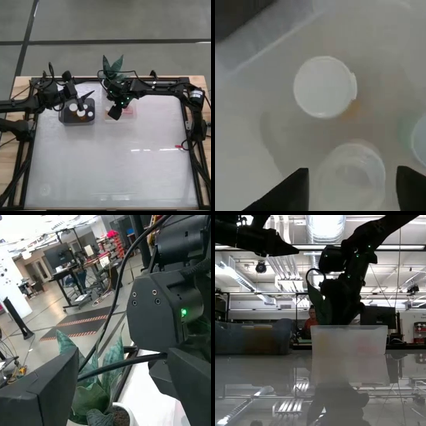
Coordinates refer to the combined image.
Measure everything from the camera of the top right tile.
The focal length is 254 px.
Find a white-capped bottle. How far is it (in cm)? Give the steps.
Location: (325, 87)
Edges: (301, 64), (346, 109)
Size in pixels = √((346 − 301)² + (109 − 64)²) = 64 px
True size ≈ 2.8 cm
Depth = focal length × true size / size in pixels = 254 × 2.8 / 64 = 11.1 cm
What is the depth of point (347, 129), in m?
0.172
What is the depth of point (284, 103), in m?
0.178
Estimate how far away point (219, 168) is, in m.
0.189
